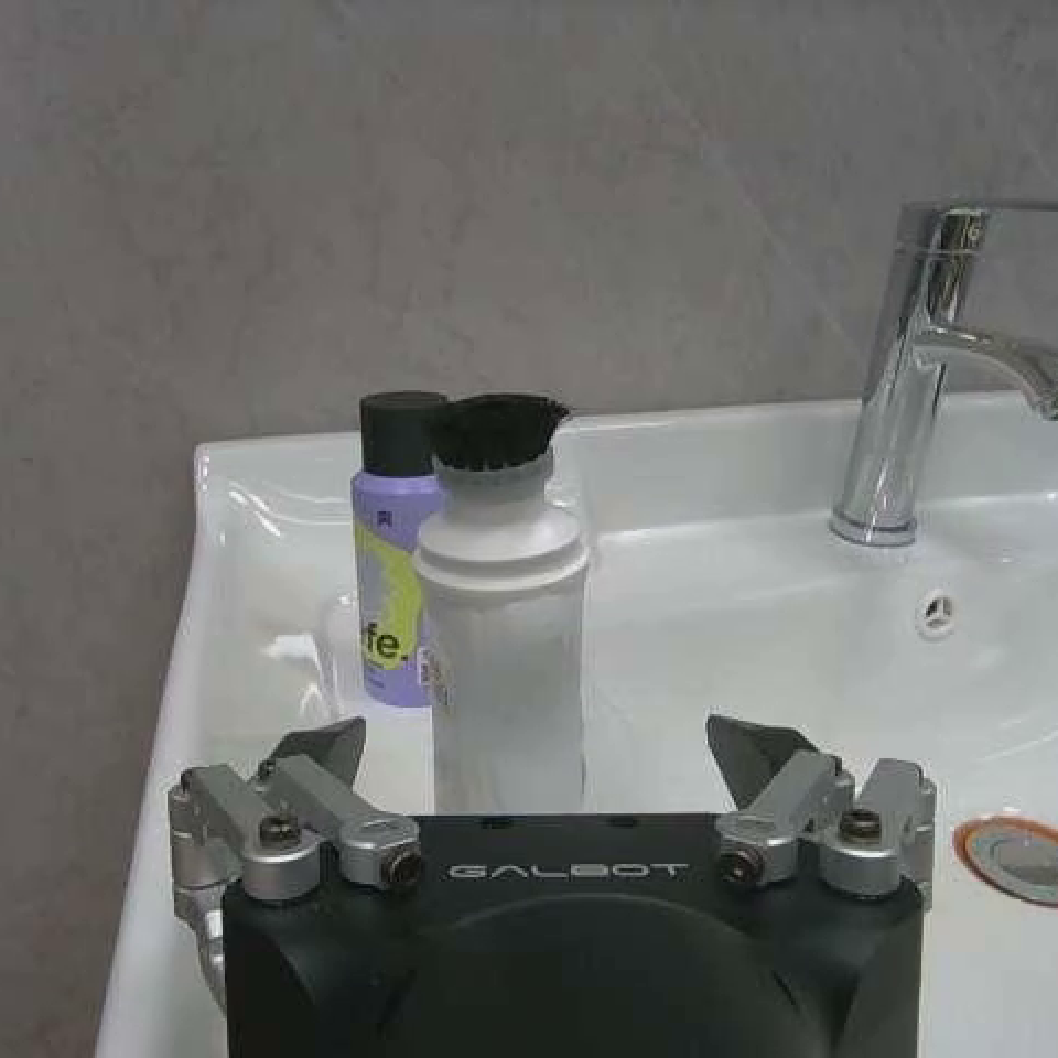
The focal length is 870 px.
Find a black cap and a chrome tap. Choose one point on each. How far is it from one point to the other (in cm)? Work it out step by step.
Black cap: pixel (395, 441), depth: about 31.7 cm
Chrome tap: pixel (920, 336), depth: about 46.7 cm
Gap in the image plane: about 27.6 cm
Depth gap = 46.7 - 31.7 = 15.0 cm
Straight-line distance = sqrt(gap in the image plane^2 + depth gap^2) = sqrt(27.6^2 + 15.0^2) = 31.4 cm
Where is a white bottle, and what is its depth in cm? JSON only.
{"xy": [503, 556], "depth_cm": 18.8}
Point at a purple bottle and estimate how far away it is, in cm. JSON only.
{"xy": [395, 490], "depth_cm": 31.9}
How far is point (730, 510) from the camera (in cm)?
54.0
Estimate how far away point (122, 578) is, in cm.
49.3
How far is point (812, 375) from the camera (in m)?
0.562
